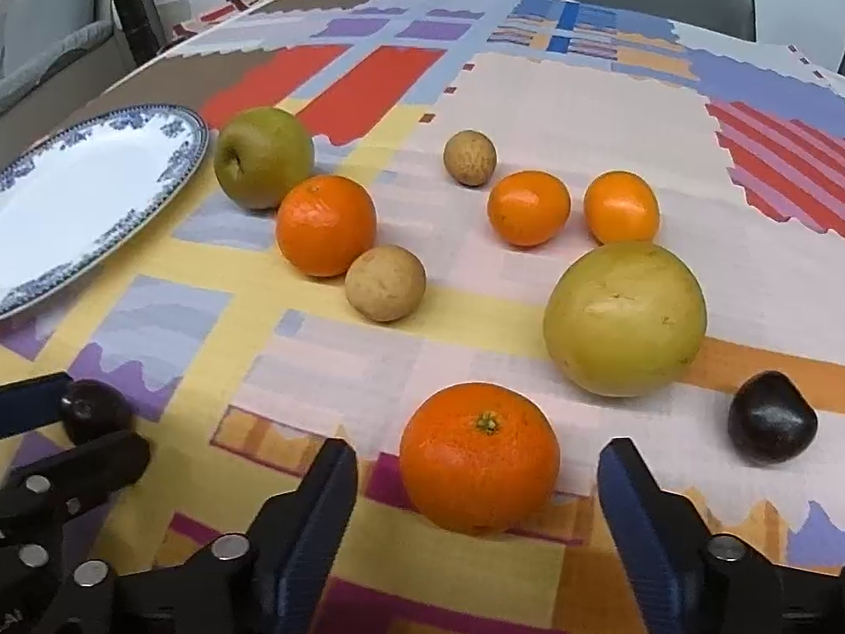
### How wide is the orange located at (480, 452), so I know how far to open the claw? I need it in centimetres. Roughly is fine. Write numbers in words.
four centimetres

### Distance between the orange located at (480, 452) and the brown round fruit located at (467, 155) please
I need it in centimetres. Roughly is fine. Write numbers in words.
fifteen centimetres

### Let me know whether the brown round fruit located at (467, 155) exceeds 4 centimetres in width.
no

